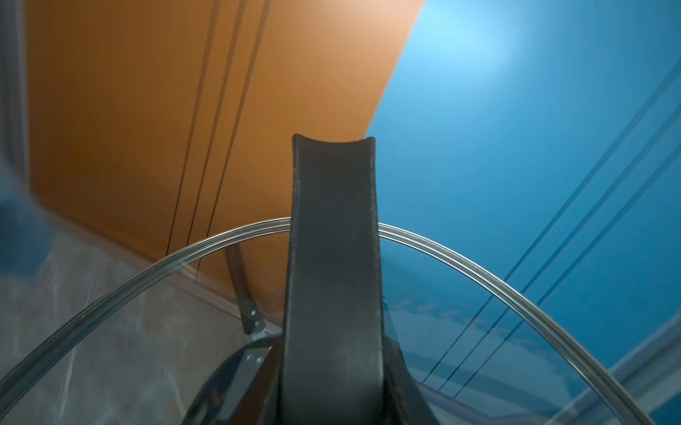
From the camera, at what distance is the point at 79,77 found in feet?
1.382

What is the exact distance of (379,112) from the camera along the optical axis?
38.4cm

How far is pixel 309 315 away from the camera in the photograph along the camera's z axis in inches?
2.95

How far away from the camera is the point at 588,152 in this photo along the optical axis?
0.371 meters

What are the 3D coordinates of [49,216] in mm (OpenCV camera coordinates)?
(-592, 8, 496)

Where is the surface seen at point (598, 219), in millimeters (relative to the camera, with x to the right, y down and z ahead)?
(395, 10, 400)

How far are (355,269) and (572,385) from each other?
67.7cm

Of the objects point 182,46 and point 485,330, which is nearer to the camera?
point 182,46

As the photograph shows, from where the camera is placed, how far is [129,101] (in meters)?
0.425

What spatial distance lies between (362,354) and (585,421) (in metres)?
0.700

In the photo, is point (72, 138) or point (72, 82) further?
point (72, 138)

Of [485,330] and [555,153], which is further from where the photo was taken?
[485,330]

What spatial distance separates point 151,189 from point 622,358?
0.915m

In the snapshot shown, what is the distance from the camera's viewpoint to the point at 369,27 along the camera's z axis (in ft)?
1.143

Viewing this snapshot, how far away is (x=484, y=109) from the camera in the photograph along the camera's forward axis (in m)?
0.368

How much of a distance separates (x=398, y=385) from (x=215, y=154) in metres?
0.460

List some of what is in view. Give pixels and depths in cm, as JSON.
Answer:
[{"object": "black strap handle", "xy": [333, 257], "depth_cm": 8.2}]

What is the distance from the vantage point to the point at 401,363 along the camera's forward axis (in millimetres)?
80
